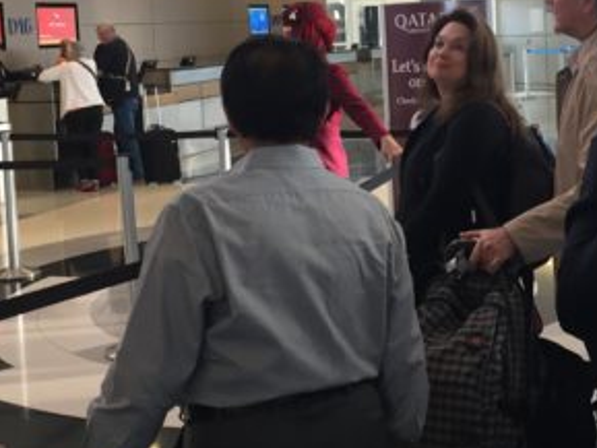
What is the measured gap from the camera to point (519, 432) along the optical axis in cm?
199

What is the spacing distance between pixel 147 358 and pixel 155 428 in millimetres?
143

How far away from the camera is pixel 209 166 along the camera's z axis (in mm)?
12748

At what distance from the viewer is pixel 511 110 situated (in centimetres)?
263

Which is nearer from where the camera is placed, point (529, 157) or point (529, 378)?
point (529, 378)

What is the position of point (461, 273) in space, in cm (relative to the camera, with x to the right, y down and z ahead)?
(36, 11, 216)

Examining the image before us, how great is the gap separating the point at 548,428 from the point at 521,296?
0.89 feet

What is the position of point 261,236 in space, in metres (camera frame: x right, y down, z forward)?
(-0.06, 0.02, 1.66)

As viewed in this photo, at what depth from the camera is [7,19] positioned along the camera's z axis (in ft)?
42.3

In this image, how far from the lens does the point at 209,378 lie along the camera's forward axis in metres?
1.70

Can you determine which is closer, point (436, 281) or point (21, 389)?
point (436, 281)

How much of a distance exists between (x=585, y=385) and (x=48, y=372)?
3.57 metres

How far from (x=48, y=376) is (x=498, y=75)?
315 centimetres

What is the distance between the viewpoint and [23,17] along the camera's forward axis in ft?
43.3

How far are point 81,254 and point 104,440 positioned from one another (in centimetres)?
612

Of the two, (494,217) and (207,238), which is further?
(494,217)

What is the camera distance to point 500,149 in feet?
8.39

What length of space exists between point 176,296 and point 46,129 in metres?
10.4

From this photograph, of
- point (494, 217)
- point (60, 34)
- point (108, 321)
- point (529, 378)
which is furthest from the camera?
point (60, 34)

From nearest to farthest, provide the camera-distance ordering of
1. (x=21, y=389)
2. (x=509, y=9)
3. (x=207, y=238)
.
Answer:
(x=207, y=238)
(x=21, y=389)
(x=509, y=9)

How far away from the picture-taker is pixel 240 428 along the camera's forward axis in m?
1.70

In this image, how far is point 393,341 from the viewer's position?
1836mm

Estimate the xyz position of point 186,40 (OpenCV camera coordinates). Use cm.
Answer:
(-196, -323, 1707)
